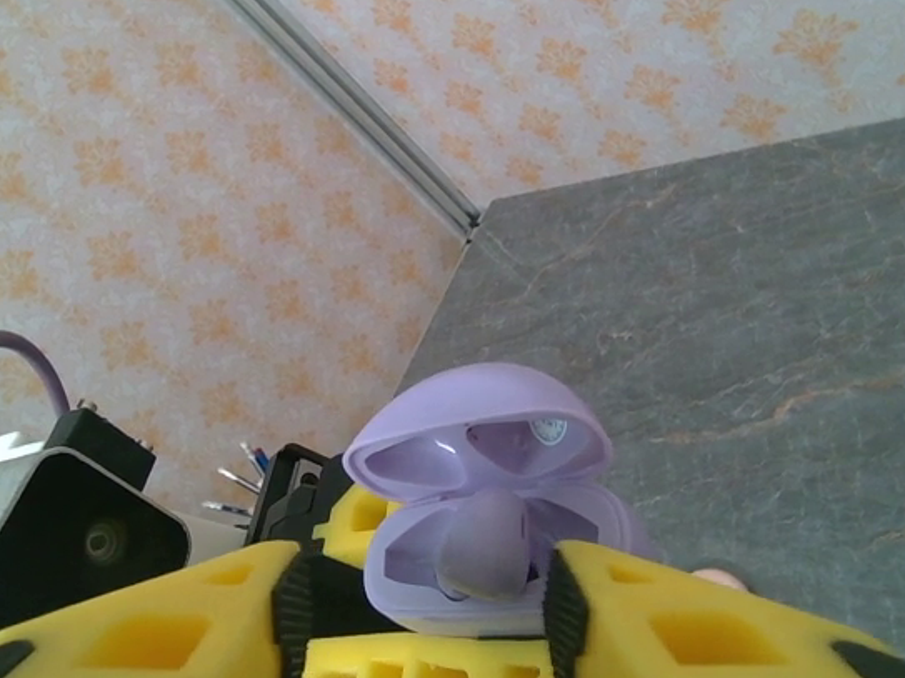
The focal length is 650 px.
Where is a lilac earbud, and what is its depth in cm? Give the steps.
Location: (499, 527)
Opposite edges: (483, 490), (483, 598)
Span in pixels = 598 - 490 = 108 px
True span ≈ 1.8 cm
Distance = focal length · true span / span in pixels = 650 · 1.8 / 108 = 10.8 cm
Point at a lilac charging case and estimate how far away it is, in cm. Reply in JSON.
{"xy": [492, 423], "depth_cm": 11.6}
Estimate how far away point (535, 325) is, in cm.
69.8
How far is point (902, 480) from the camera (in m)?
0.39
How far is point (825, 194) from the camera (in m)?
0.54
